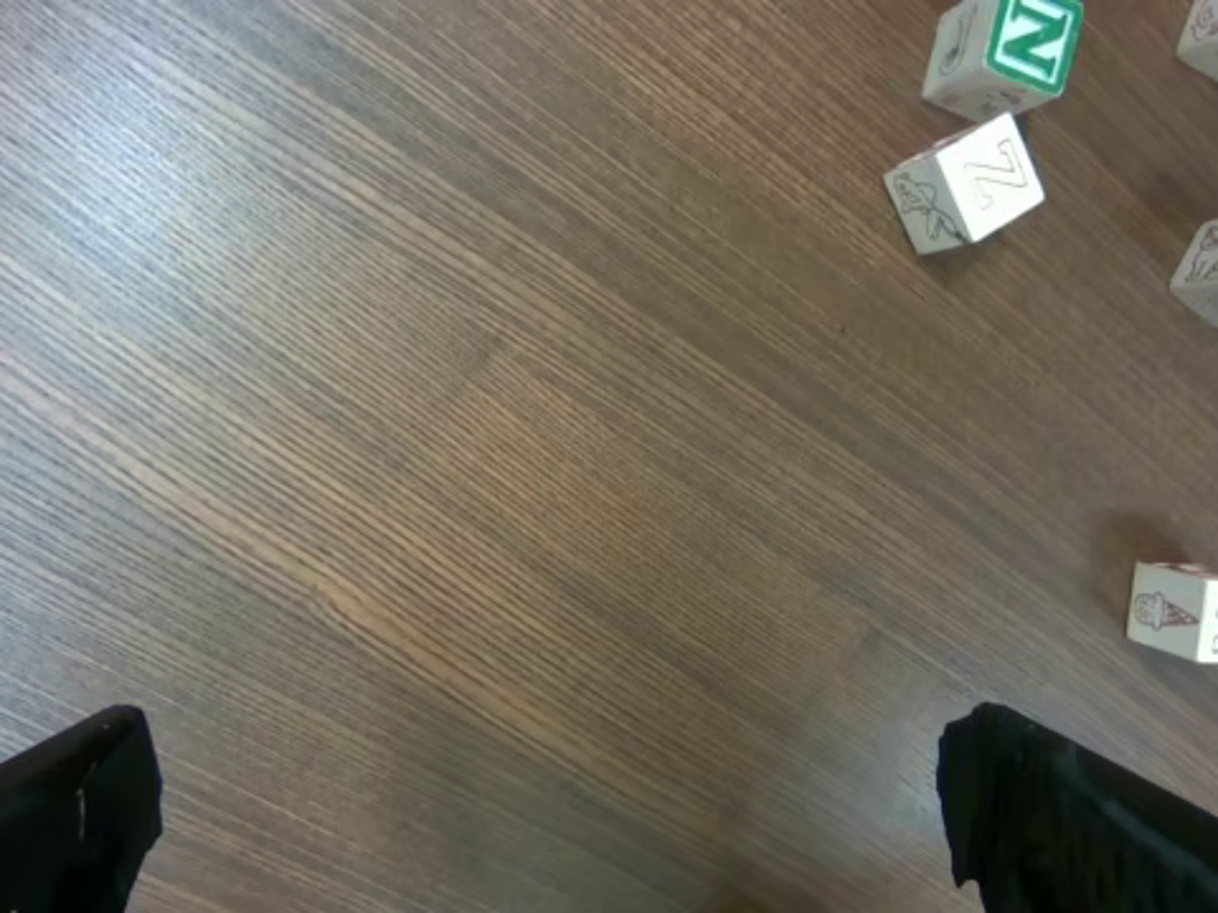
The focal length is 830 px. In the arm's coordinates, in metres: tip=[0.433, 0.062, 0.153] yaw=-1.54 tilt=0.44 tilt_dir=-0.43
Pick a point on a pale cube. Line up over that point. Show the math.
Pale cube: at (1201, 609)
Going straight down, the gripper lands at: (450, 533)
Gap right in the picture ≈ 0.257 m
Gap up in the picture ≈ -0.029 m
Picture right, in the arm's axes = (cos(yaw), sin(yaw)) = (cos(-1.54), sin(-1.54)) = (0.031, -1.000)
Picture up, in the arm's axes = (-sin(yaw), cos(yaw)) = (1.000, 0.031)
Move = gap right · picture right + gap up · picture up = 0.257 · (0.031, -1.000) + (-0.029) · (1.000, 0.031) = (-0.021, -0.258) m
Goal = tip + move = (0.433, 0.062) + (-0.021, -0.258) = (0.412, -0.196) m
Length of the move = √((-0.021)² + (-0.258)²) = 0.259 m
Lined up to begin with (within 0.02 m)? 0.259 ≥ 0.02, so no
